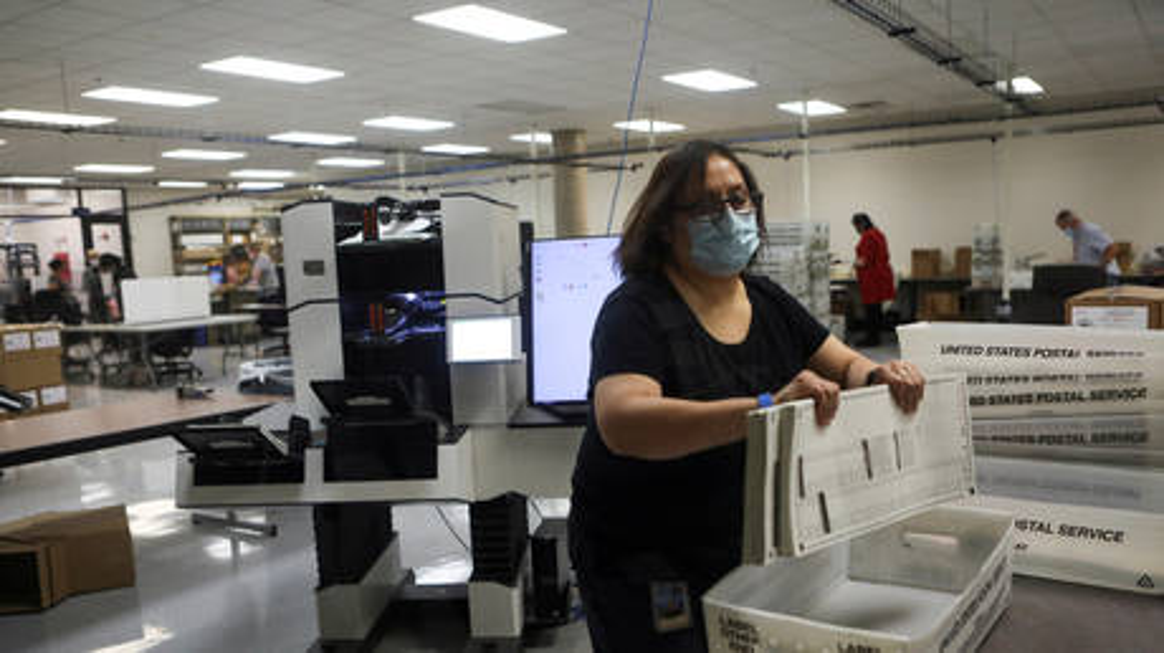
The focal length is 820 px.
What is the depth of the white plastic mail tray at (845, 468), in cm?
100.0
